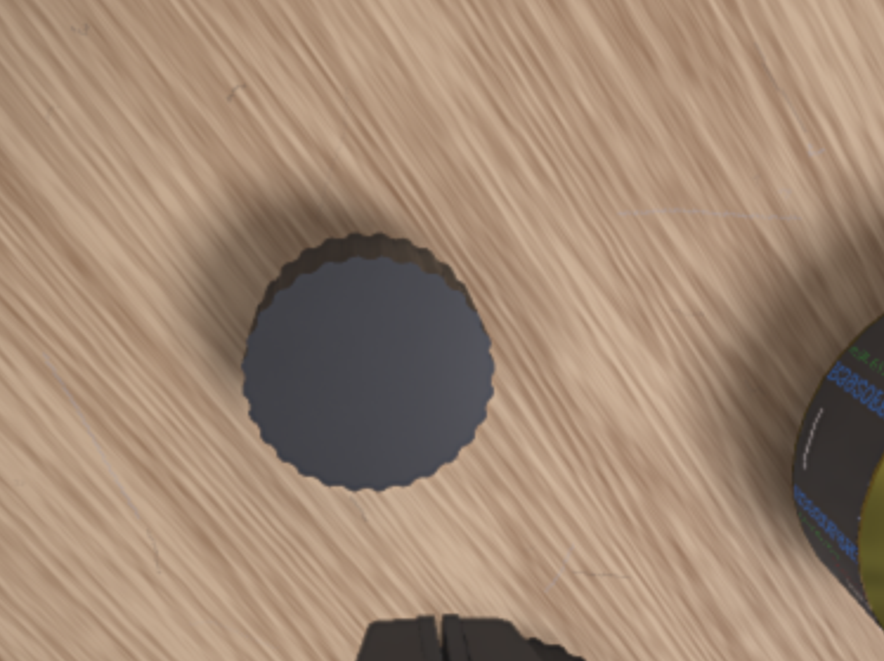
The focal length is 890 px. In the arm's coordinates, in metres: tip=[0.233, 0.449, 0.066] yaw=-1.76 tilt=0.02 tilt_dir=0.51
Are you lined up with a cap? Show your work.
Cap: pixel (367, 364)
Spot straight below the gripper: (394, 356)
Offset right in the image ≈ -0.005 m
Offset up in the image ≈ -0.002 m
Image right, in the arm's axes = (cos(yaw), sin(yaw)) = (cos(-1.76), sin(-1.76)) = (-0.188, -0.982)
Image up, in the arm's axes = (-sin(yaw), cos(yaw)) = (0.982, -0.188)
Move = offset right * image right + offset up * image up = -0.005 * (-0.188, -0.982) + (-0.002) * (0.982, -0.188) = (-0.001, 0.005) m
New position = tip + move = (0.233, 0.449) + (-0.001, 0.005) = (0.232, 0.454) m
Distance to move = sqrt((-0.001)^2 + 0.005^2) = 0.005 m
Lined up (within 0.02 m)? 0.005 < 0.02, so yes
